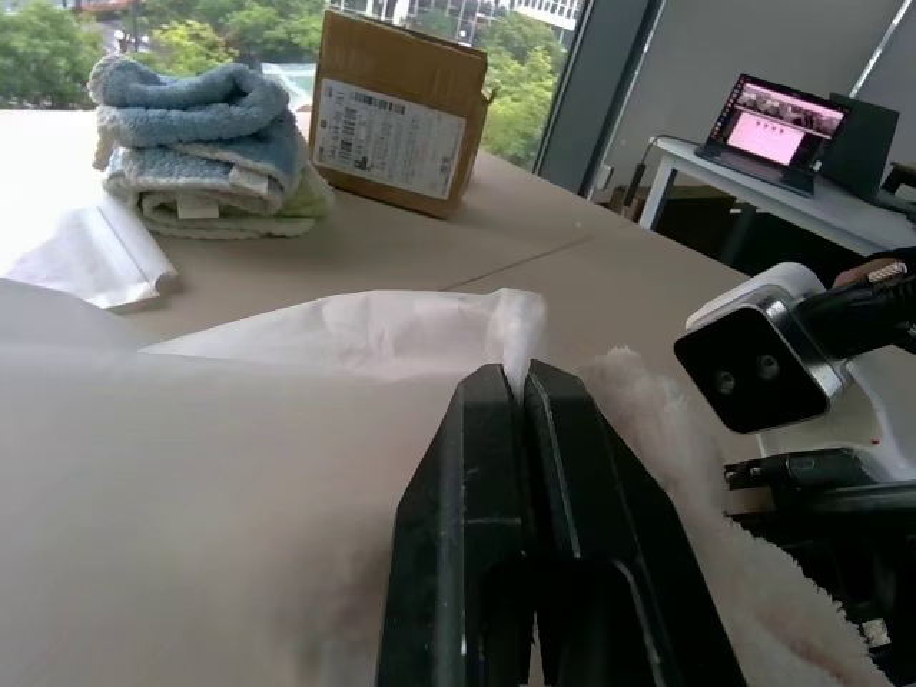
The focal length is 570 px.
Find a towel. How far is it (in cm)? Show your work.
Location: (205, 150)
Edge pixels: (201, 236), (215, 69)
Apparent size = sqrt((215 - 201)^2 + (236 - 69)^2) = 168 px
Physical size ≈ 10.5 cm
Distance = focal length * physical size / apparent size = 570 * 10.5 / 168 = 35.6 cm
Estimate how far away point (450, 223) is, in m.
0.510
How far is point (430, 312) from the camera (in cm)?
12.8
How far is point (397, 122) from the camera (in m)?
0.451
